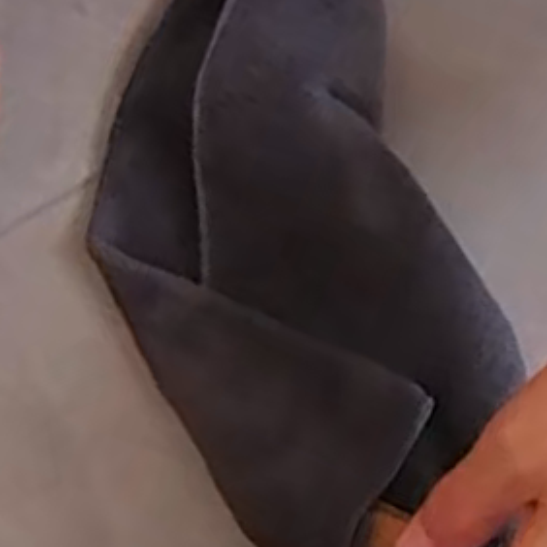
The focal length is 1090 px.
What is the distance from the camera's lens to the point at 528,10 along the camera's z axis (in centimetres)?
45.0

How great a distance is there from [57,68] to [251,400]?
0.574ft

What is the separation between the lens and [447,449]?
37.4 cm

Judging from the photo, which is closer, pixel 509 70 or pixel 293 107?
pixel 293 107

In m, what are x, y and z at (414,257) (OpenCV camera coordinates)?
(0.050, -0.006, 0.388)

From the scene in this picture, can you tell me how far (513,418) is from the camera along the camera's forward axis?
0.27 metres

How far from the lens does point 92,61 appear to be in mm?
459

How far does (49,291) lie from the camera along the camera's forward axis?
43.0 centimetres

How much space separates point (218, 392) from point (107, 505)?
0.205 feet

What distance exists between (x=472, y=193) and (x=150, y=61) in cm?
14.1

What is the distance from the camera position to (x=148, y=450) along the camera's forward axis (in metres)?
0.41

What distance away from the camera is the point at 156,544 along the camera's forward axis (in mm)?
392

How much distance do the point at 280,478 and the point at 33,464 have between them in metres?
0.10

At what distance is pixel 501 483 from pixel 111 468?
17.8cm

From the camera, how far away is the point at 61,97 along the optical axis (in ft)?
1.50

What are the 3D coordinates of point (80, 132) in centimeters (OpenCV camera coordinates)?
(-7.9, -5.8, 44.9)

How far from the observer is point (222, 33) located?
0.41m

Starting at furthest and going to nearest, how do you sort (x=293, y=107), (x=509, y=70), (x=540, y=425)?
(x=509, y=70) > (x=293, y=107) > (x=540, y=425)

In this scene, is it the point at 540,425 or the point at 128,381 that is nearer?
the point at 540,425

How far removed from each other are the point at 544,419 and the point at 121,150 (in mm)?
226

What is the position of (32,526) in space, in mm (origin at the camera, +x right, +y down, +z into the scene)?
(-89, 94, 399)

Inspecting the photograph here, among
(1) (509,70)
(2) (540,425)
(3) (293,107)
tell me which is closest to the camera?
(2) (540,425)
